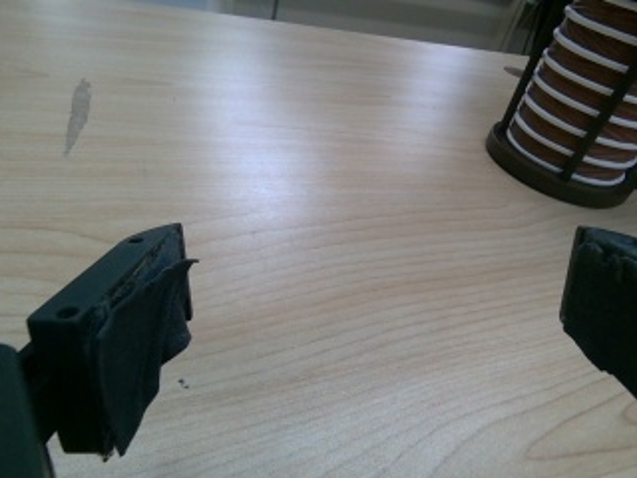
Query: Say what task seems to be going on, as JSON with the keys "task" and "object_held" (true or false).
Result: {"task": "unclear; the open gripper is positioned over a table", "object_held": false}
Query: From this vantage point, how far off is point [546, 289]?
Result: 20.8 centimeters
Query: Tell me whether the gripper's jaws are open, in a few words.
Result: Yes, they're wide open.
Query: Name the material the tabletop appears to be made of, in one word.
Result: Wood
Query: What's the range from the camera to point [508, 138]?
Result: 30.9 centimeters
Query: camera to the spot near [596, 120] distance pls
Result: 25.2 centimeters
